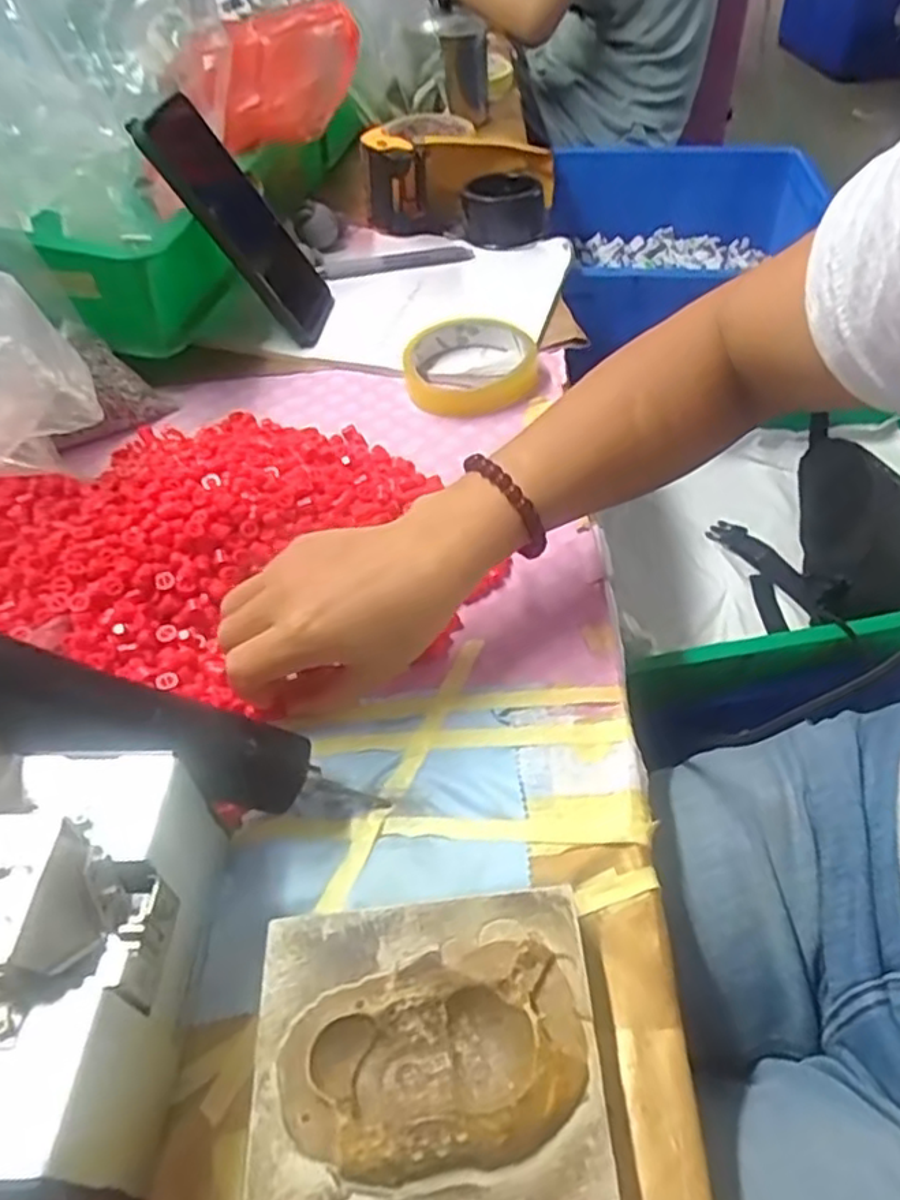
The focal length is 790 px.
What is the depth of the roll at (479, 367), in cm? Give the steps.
Edge pixels: (402, 367), (540, 367)
Real span: about 9.8 cm
Apparent span = 540 - 402 = 138 px
Distance = focal length * real span / apparent span = 790 * 9.8 / 138 = 56.1 cm
